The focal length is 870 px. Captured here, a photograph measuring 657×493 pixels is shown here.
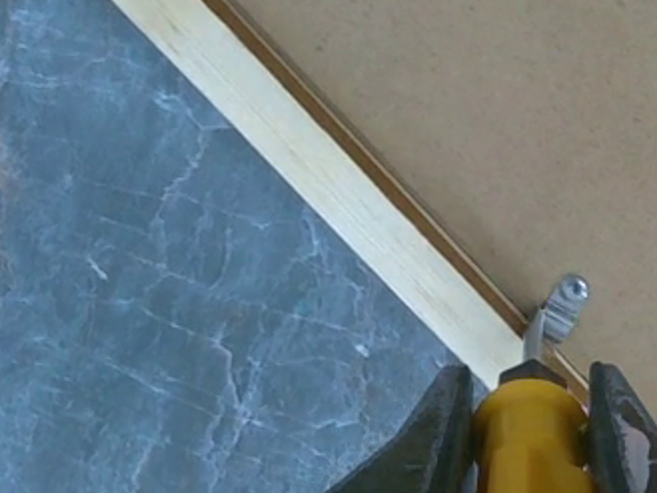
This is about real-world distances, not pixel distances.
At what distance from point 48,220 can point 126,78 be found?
46mm

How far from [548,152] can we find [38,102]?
0.125m

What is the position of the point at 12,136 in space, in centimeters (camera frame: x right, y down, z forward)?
(-7.5, -2.7, 23.8)

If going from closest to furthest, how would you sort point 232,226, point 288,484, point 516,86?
point 516,86 < point 232,226 < point 288,484

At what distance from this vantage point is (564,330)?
0.196 m

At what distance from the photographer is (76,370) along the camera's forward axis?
259mm

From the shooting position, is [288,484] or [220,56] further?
[288,484]

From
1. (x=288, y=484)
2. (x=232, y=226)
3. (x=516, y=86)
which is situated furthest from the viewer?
(x=288, y=484)

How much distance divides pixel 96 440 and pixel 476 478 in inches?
7.42

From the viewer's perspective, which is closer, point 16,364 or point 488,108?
point 488,108

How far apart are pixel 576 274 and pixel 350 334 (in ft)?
0.204

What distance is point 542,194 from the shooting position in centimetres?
18.7

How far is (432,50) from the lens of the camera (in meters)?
0.185

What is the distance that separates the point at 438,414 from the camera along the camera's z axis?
11.3 cm

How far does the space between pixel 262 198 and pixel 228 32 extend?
4.0cm

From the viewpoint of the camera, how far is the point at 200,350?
242 mm

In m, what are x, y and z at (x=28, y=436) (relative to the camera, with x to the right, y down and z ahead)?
(-0.083, 0.055, 0.273)

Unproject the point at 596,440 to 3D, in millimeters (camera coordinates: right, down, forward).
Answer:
(32, 24, 102)

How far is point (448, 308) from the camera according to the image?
203mm

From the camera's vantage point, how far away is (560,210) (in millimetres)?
186

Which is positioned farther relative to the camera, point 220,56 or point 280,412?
point 280,412

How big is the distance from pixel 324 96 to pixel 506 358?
0.239ft

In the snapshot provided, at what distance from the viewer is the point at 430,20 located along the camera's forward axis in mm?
183
